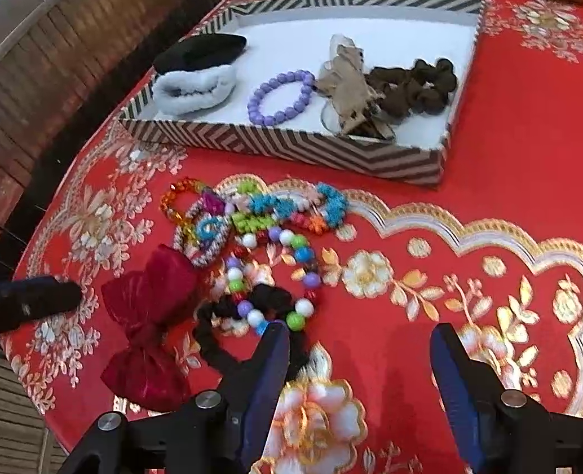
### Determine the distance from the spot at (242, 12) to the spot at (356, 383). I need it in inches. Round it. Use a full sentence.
In the real scene, the spot at (242, 12) and the spot at (356, 383) are separated by 18in, point to point.

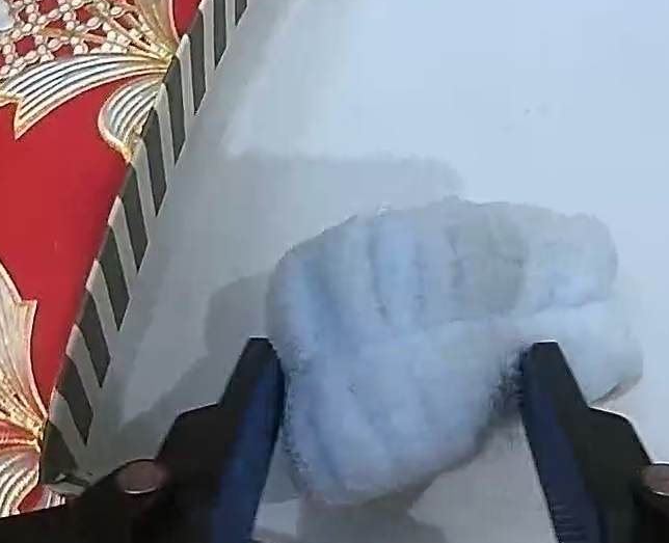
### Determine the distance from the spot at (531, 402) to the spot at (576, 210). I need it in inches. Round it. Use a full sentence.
In the real scene, the spot at (531, 402) and the spot at (576, 210) are separated by 3in, point to point.

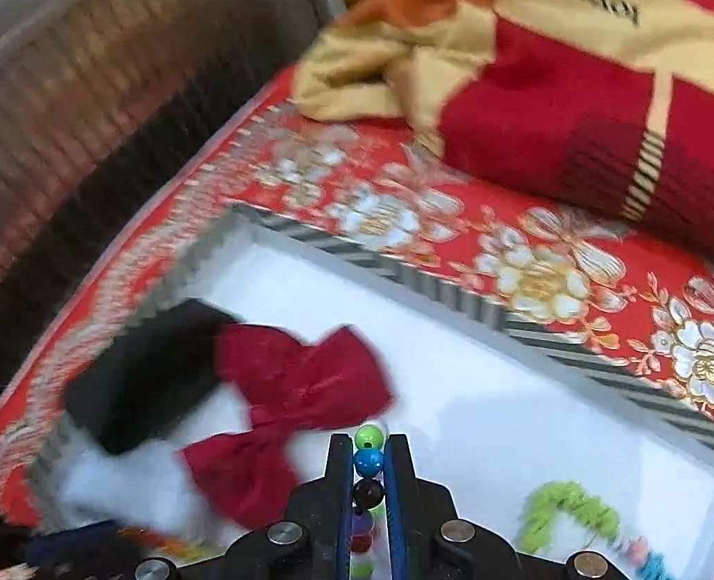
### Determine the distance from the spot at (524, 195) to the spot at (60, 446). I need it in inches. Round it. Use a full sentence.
In the real scene, the spot at (524, 195) and the spot at (60, 446) are separated by 13in, point to point.

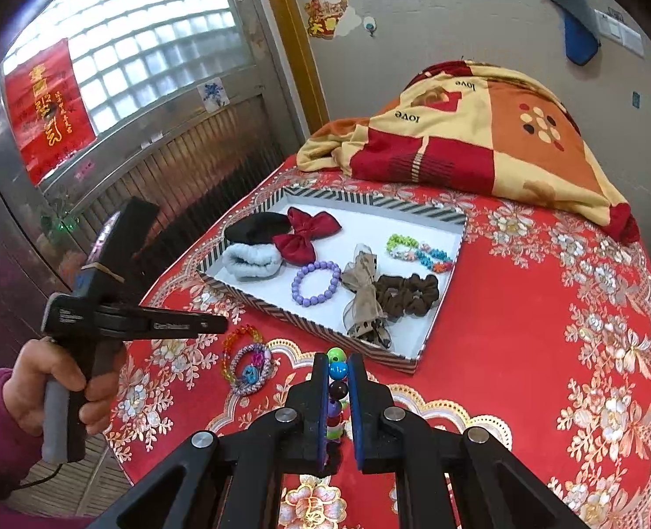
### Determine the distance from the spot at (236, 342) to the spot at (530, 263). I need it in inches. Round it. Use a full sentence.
In the real scene, the spot at (236, 342) and the spot at (530, 263) are separated by 16in, point to point.

